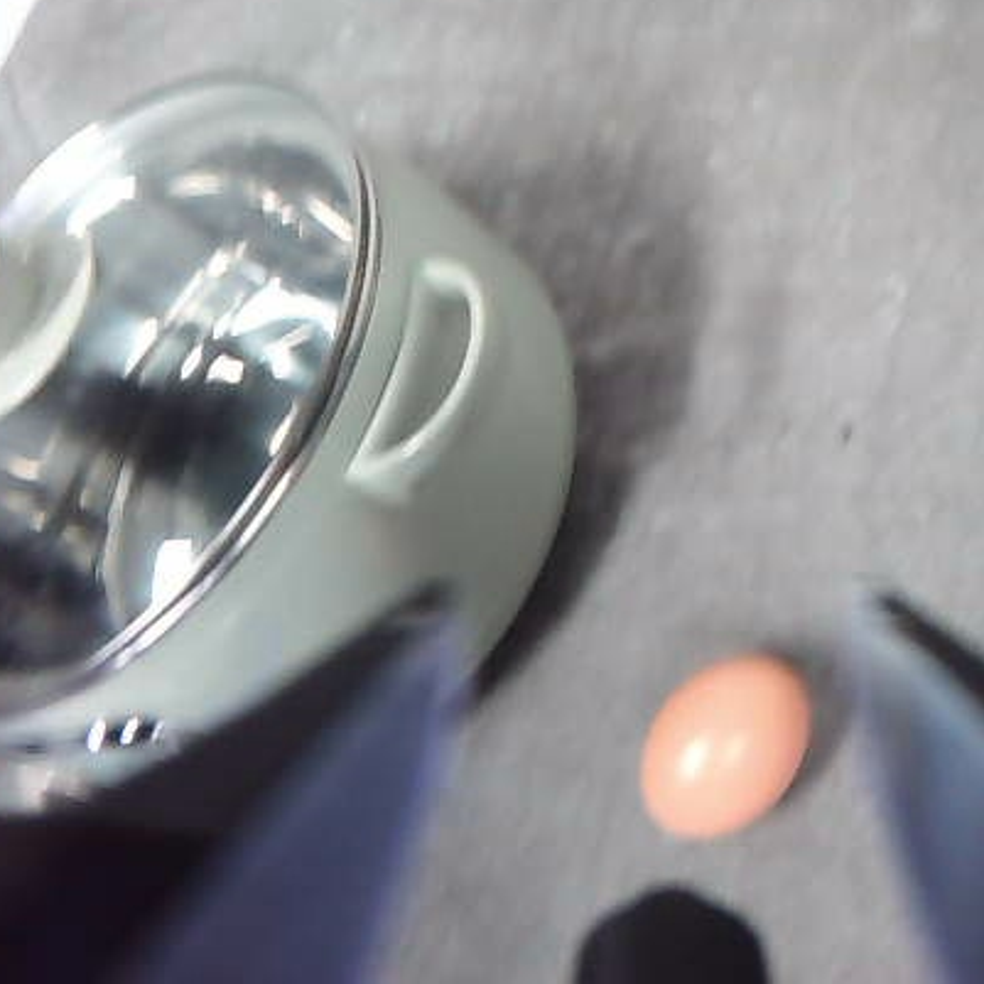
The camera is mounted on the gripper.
Query: Looking at the gripper, is the pot at pixel [234, 393] off to its left or its right?
Result: The answer is left.
Query: How far apart sideways are the gripper tips and the lid at pixel [121, 364], and in what direction?
Result: About 21.2 cm left, I think.
Query: Determine if the end effector, advanced 13 cm along its pointing direction, would still be short of the pot at pixel [234, 393]. Reply YES or NO.
Result: YES
Query: In gripper coordinates, how is the egg at pixel [725, 749] offset from the fingertips?
Result: That's 2.1 cm right, 14.1 cm down and 14.7 cm forward.
Query: So how far away from us is the lid at pixel [121, 364] in this picture?
Result: About 44.3 cm from the camera.
